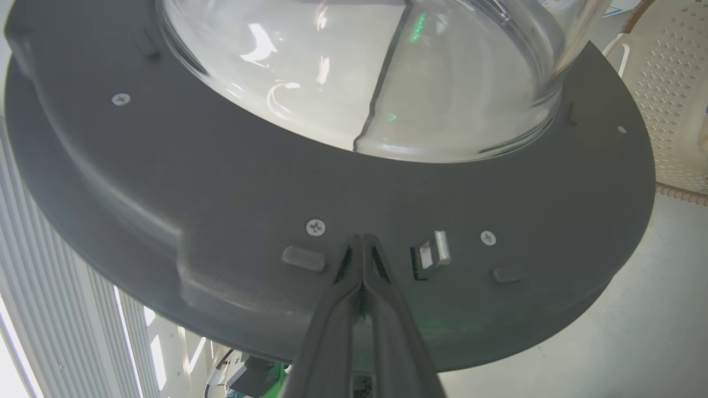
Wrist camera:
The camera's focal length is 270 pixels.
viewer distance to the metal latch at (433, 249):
10.9 cm
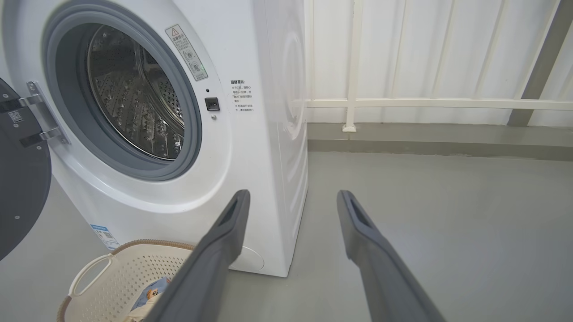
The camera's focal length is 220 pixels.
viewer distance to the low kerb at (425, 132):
108.7 cm
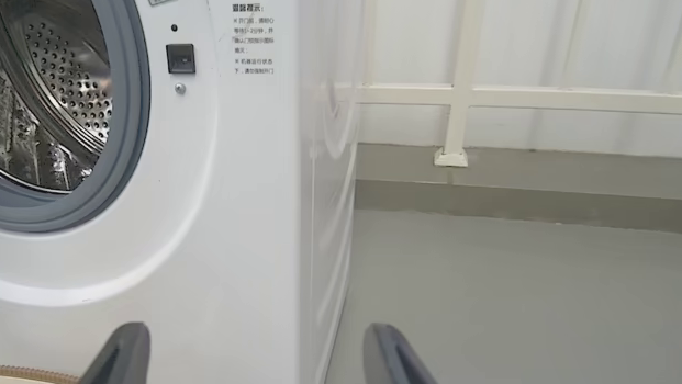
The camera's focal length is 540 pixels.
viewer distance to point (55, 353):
52.1 cm
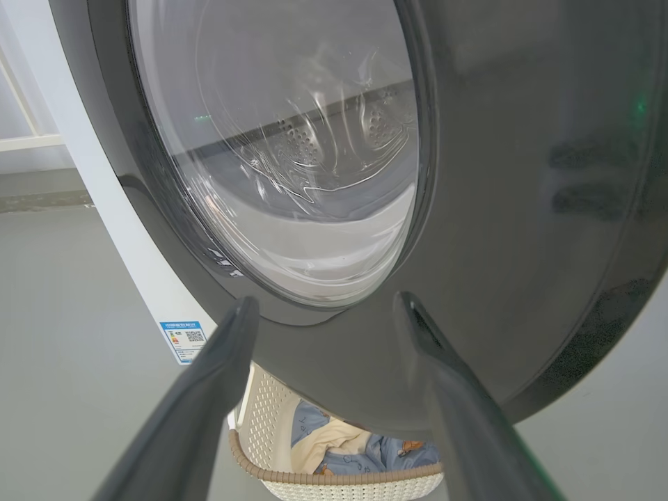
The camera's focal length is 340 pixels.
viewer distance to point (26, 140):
115.6 cm
